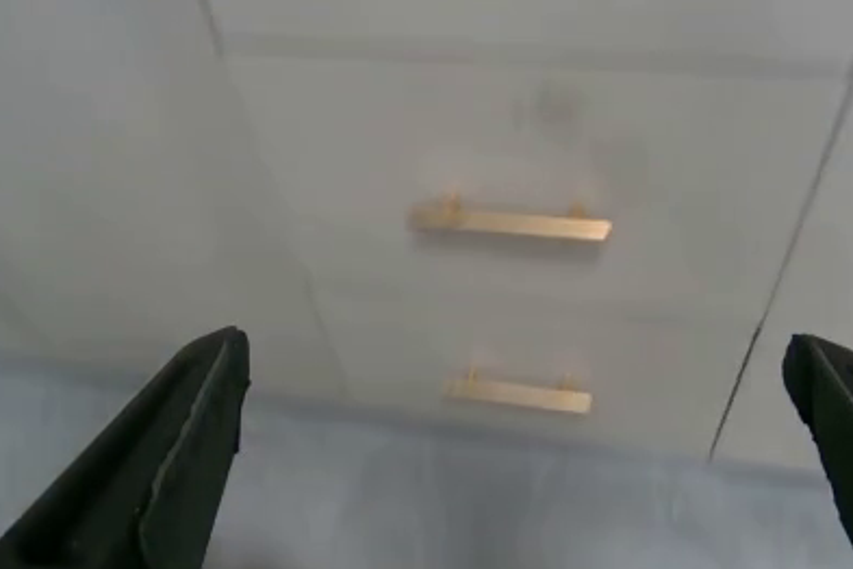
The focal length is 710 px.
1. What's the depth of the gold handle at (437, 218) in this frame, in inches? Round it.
22 inches
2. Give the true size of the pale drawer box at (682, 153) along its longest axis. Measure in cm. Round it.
38 centimeters
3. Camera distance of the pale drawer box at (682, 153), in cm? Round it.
47 centimeters
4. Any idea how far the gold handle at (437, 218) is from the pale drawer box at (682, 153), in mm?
188 millimeters
